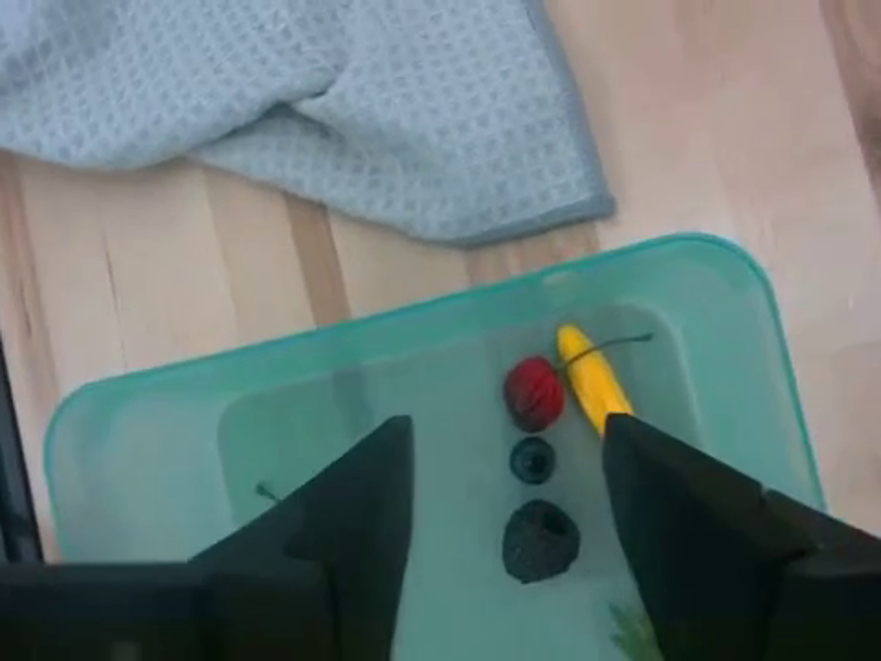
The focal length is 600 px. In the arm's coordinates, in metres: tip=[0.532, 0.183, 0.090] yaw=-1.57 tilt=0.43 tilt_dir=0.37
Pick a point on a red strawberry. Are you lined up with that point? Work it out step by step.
Red strawberry: pixel (535, 390)
Going straight down, the gripper lands at: (528, 402)
Offset right in the picture ≈ 0.002 m
Offset up in the picture ≈ 0.004 m
Picture right, in the arm's axes = (cos(yaw), sin(yaw)) = (cos(-1.57), sin(-1.57)) = (0.001, -1.000)
Picture up, in the arm's axes = (-sin(yaw), cos(yaw)) = (1.000, 0.001)
Move = offset right × picture right + offset up × picture up = 0.002 × (0.001, -1.000) + 0.004 × (1.000, 0.001) = (0.004, -0.002) m
Goal = tip + move = (0.532, 0.183) + (0.004, -0.002) = (0.536, 0.181) m
Length of the move = √(0.004² + (-0.002)²) = 0.004 m
Lined up (within 0.02 m)? 0.004 < 0.02, so yes
